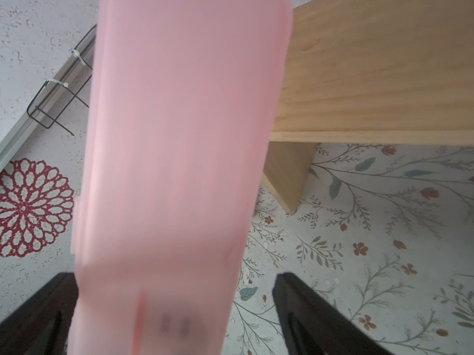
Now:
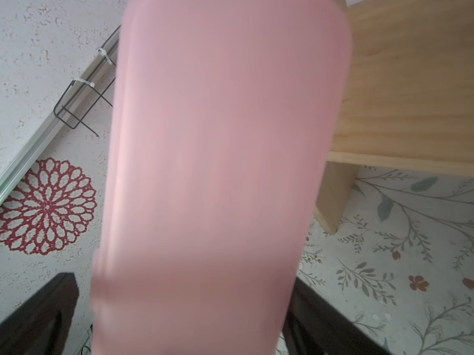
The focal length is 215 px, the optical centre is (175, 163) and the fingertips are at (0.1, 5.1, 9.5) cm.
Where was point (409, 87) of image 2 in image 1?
[330, 75]
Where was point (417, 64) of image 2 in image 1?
[337, 56]
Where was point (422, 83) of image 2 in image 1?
[338, 71]
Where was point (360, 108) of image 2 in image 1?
[295, 94]
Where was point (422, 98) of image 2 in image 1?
[338, 83]
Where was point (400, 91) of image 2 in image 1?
[324, 79]
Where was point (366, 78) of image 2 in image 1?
[300, 70]
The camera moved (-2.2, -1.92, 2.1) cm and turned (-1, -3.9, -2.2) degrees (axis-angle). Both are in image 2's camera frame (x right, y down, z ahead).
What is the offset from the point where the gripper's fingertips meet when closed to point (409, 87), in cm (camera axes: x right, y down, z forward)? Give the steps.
Match in image 1: (330, 75)
Lens distortion: small
With the camera's turn undone = (330, 75) rotated by (1, 3.9, 2.2) degrees = (358, 72)
Shift in x = 358 − 409 = -51 px
Pixels from centre = 358 − 175 = 183 px
Depth = (focal length × move right − pixels from centre × move ahead) / shift = (215 × (-2.2) − 183 × 2.1) / (-51) = (-473 − 384.3) / (-51) = -857.3 / (-51) = 16.8 cm
Right of the camera ≈ 18.4 cm
Down from the camera ≈ -5.6 cm
Offset = (right, down, depth) − fingertips = (18.4, -5.6, 16.8) − (0.1, 5.1, 9.5) = (18.3, -10.7, 7.3) cm
Between the fingers? no
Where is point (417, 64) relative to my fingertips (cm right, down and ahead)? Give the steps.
Match in image 1: (337, 56)
Lens distortion: small
With the camera's turn undone = (337, 56) rotated by (1, 3.9, 2.2) degrees = (367, 52)
Shift in x = 367 − 417 = -50 px
Pixels from centre = 367 − 175 = 192 px
Depth = (focal length × move right − pixels from centre × move ahead) / shift = (215 × (-2.2) − 192 × 2.1) / (-50) = (-473 − 403.2) / (-50) = -876.2 / (-50) = 17.5 cm
Right of the camera ≈ 19.9 cm
Down from the camera ≈ -7.6 cm
Offset = (right, down, depth) − fingertips = (19.9, -7.6, 17.5) − (0.1, 5.1, 9.5) = (19.8, -12.7, 8.0) cm
Between the fingers? no
